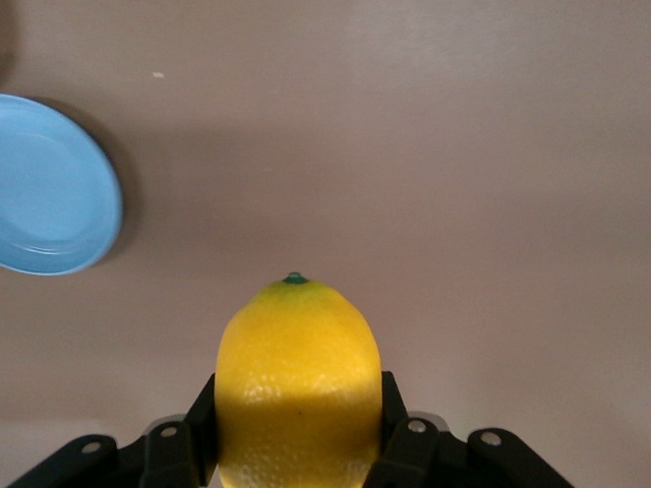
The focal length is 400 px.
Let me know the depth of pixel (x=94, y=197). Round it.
44 cm.

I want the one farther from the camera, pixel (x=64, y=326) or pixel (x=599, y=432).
Pixel (x=599, y=432).

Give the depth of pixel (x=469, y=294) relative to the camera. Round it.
51 cm.

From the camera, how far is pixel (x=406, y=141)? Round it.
43 cm.

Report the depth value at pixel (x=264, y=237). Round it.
48 cm.

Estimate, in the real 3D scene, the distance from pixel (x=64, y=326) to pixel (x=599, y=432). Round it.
81 cm.

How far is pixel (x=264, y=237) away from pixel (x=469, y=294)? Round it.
27 cm.

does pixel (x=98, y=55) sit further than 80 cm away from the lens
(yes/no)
No.

